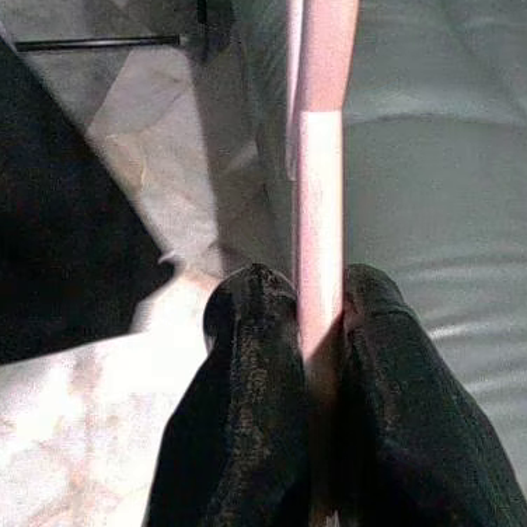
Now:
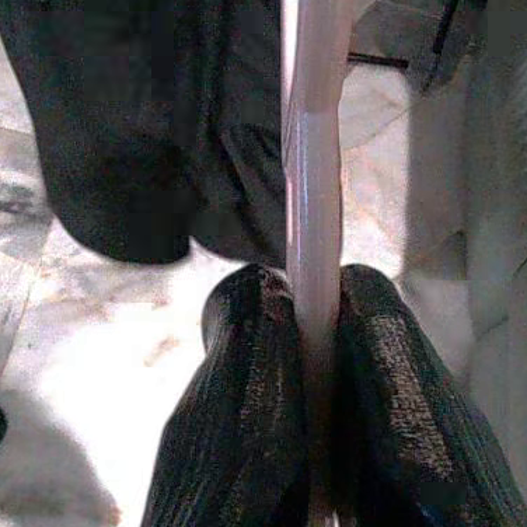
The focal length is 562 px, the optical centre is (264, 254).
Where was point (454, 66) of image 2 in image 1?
[226, 33]
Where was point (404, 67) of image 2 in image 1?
[177, 43]
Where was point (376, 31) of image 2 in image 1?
[144, 13]
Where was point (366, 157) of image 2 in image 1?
[160, 137]
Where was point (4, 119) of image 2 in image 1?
out of view
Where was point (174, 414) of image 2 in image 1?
on the gripper
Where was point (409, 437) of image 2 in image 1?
on the gripper
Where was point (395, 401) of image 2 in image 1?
on the gripper
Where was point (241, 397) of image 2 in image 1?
on the gripper
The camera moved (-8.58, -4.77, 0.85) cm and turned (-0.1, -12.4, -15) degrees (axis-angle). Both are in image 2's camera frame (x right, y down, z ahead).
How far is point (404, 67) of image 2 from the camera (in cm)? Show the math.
Match in image 1: (177, 43)
Lens distortion: small
With the camera's turn undone = (177, 43) rotated by (0.1, 12.4, 15) degrees = (356, 42)
Shift in x = 356 - 404 = -48 px
Pixels from centre = 356 - 264 = 92 px
Depth = (focal length × move right - pixels from centre × move ahead) / shift = (562 × (-8.58) - 92 × 0.85) / (-48) = (-4821.96 - 78.2) / (-48) = -4900.16 / (-48) = 102.1 cm
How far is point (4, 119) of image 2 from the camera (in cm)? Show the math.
Match in image 1: out of view, so can't triangulate
Estimated depth ≈ 90.0 cm
